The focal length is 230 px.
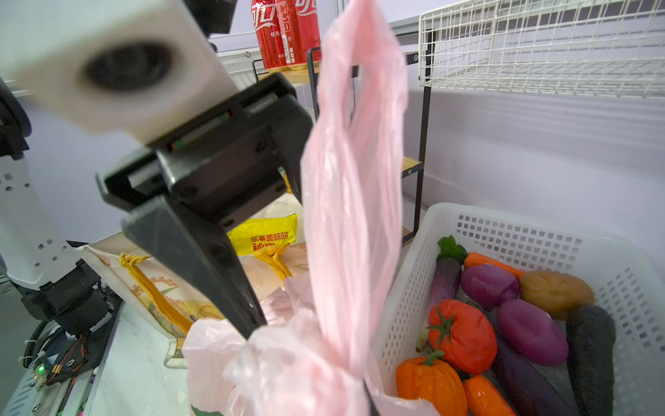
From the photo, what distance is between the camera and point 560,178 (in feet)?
1.193

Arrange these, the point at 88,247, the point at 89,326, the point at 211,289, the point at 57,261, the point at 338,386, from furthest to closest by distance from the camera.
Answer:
the point at 89,326 > the point at 57,261 > the point at 88,247 > the point at 211,289 > the point at 338,386

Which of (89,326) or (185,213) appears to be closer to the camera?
(185,213)

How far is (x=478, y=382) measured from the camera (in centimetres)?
26.1

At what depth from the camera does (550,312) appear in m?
0.318

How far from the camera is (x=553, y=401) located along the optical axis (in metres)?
0.234

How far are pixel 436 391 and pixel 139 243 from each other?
290mm

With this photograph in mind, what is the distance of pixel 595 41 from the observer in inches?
11.09

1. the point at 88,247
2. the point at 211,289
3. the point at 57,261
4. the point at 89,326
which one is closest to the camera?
the point at 211,289

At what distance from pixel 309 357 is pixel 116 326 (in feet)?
1.893

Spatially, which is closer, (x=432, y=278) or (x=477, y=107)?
(x=432, y=278)

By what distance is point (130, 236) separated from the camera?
0.318 ft

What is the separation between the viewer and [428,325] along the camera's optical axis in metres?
0.333

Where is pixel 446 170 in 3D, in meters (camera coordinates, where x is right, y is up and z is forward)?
(0.281, 0.069, 0.551)

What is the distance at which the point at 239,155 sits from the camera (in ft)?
0.377

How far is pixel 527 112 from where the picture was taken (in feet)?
1.241

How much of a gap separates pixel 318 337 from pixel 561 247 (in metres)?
0.466

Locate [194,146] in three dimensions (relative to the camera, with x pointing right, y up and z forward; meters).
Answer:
(-0.061, 0.024, 0.107)

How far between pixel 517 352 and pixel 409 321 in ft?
0.420

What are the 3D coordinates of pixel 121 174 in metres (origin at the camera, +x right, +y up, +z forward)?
(-0.094, 0.011, 0.105)

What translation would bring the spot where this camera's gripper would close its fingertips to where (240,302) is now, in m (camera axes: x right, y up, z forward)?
(-0.039, 0.007, 0.013)

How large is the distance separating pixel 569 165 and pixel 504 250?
0.152 m

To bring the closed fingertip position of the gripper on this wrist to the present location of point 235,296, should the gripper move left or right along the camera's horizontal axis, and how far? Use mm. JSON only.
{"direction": "left", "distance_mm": 42}

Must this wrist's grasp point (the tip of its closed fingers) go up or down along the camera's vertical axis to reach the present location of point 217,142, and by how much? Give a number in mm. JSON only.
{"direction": "up", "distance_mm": 76}

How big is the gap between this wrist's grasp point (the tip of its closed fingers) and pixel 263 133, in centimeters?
8.9

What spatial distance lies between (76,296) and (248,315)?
0.487 metres
